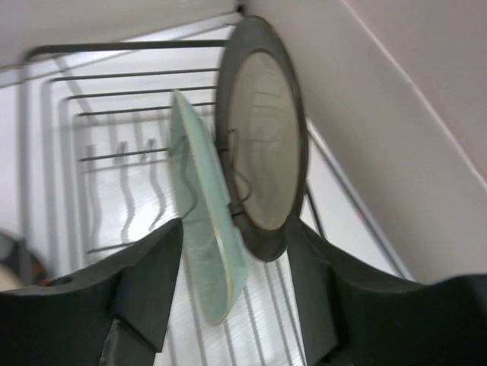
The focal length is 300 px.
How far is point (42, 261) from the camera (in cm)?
31.3
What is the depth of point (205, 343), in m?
0.338
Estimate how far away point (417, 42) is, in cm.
30.8
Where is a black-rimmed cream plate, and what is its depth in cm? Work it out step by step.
Location: (278, 137)
Edge pixels: (239, 22), (283, 250)
Size in pixels = √((283 - 239)² + (250 - 22)²) = 232 px
Actual size ≈ 20.6 cm
Distance = focal length × actual size / size in pixels = 300 × 20.6 / 232 = 26.6 cm
